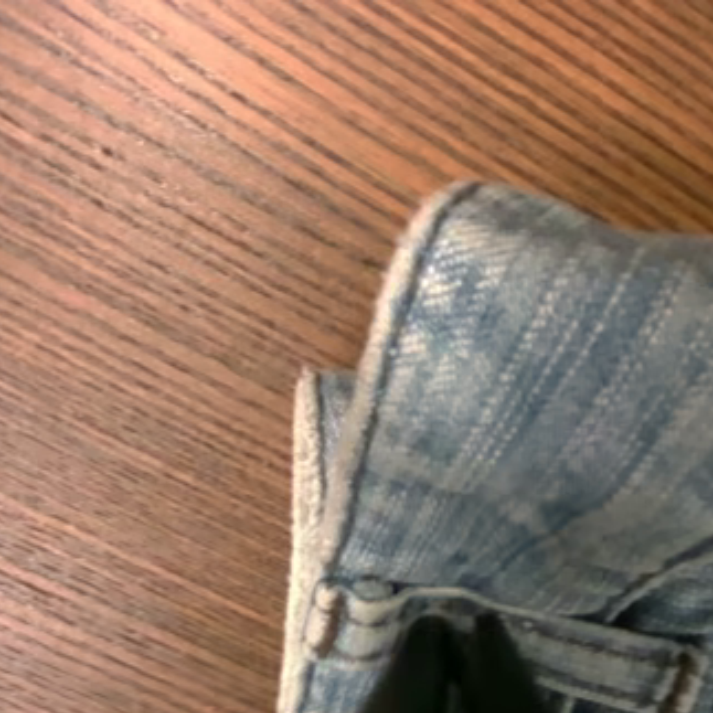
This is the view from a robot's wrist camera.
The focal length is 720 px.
For the tool tip to get to the waistband, move it 2.4 centimetres right, 3.2 centimetres up and 1.3 centimetres forward.
